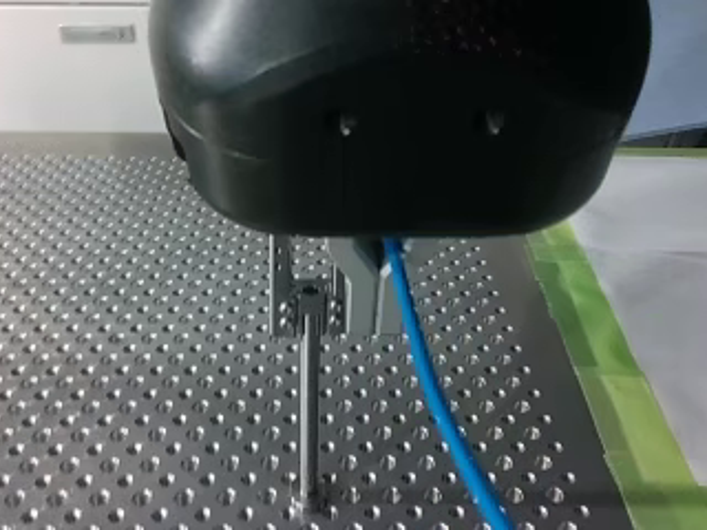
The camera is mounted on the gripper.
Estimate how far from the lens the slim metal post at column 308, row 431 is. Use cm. Maybe 29.4 cm.
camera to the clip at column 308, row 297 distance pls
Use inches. That's 10.1 in.
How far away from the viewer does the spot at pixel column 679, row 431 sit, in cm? 37.3 cm or so.
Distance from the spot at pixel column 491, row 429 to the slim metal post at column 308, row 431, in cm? The distance is about 12.1 cm.
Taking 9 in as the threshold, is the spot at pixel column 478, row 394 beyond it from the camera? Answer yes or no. Yes.
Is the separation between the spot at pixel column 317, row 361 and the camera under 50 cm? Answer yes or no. Yes.
